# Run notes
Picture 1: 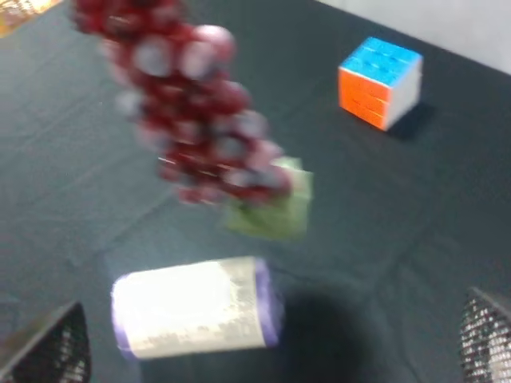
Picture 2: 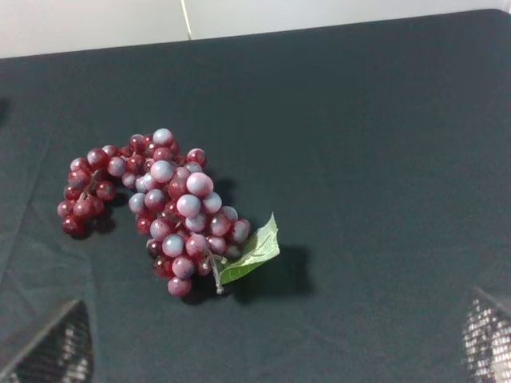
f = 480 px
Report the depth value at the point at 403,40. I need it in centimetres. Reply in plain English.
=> Roughly 61.9 cm.
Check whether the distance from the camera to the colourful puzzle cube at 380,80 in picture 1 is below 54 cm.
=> Yes
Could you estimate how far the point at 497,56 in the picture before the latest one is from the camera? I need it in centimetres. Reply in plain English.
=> That's 47.7 cm.
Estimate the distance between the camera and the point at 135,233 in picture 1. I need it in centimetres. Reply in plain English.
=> 45.2 cm.
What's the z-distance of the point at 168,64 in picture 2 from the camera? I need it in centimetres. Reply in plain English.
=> That's 62.1 cm.
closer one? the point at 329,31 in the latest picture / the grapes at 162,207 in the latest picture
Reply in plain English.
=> The nearer one is the grapes at 162,207 in the latest picture.
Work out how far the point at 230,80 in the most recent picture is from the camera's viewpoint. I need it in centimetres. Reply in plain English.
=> Roughly 59.3 cm from the viewpoint.
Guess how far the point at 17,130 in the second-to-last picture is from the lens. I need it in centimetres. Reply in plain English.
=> 57.0 cm from the camera.
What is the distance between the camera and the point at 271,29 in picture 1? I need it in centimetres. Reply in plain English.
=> 58.0 cm from the camera.
